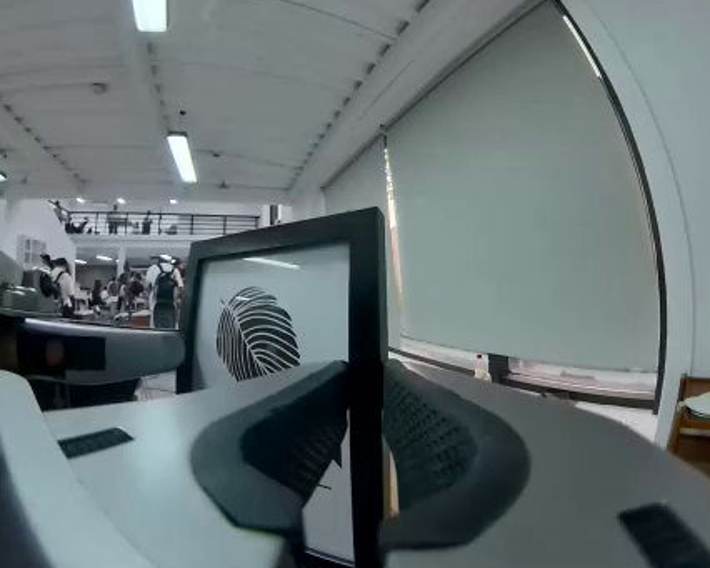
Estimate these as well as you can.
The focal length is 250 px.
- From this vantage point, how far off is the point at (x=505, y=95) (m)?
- 1.25 metres
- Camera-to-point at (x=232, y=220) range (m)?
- 4.96 metres
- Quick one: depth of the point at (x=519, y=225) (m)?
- 1.39 metres
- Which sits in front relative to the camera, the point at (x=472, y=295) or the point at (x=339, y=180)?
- The point at (x=472, y=295)
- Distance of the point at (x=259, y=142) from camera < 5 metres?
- Yes
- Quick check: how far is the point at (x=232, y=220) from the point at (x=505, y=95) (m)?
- 5.22 metres
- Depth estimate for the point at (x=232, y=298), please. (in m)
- 0.14 metres
